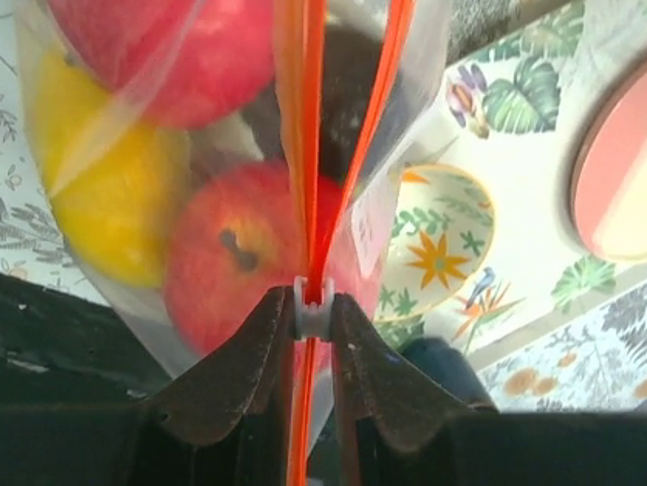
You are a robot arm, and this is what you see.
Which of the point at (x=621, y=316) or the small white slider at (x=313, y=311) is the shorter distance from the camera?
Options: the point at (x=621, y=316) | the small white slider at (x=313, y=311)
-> the small white slider at (x=313, y=311)
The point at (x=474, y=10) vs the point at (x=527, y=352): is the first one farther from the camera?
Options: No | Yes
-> No
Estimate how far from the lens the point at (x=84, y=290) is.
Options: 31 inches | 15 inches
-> 15 inches
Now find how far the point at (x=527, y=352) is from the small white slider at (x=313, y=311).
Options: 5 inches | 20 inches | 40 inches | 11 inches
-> 20 inches
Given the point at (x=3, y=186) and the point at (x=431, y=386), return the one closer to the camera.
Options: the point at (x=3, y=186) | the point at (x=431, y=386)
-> the point at (x=431, y=386)
